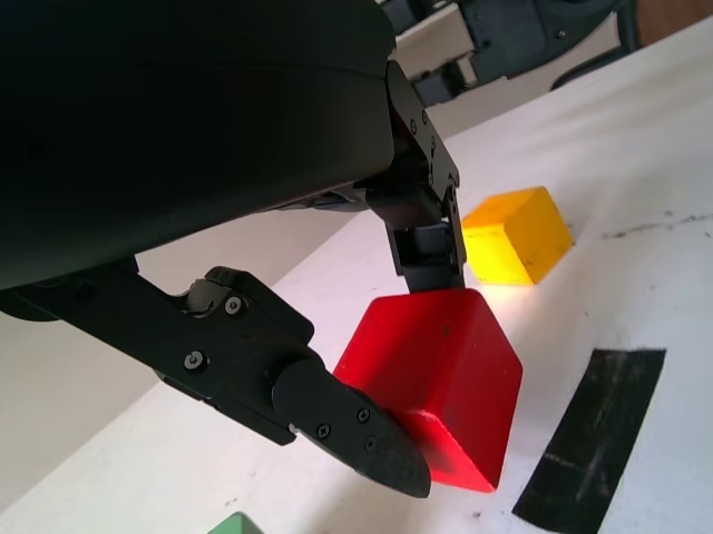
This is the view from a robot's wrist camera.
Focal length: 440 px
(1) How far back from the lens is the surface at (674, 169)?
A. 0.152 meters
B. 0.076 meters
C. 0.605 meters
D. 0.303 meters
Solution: D. 0.303 meters
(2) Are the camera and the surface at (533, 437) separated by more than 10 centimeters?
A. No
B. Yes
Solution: B. Yes
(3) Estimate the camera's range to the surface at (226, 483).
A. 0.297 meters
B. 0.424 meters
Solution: A. 0.297 meters
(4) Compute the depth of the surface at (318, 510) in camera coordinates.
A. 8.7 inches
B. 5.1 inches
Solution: A. 8.7 inches
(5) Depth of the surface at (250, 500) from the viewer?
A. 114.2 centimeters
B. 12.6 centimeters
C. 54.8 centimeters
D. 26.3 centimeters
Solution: D. 26.3 centimeters
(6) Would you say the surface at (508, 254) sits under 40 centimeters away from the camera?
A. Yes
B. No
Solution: A. Yes
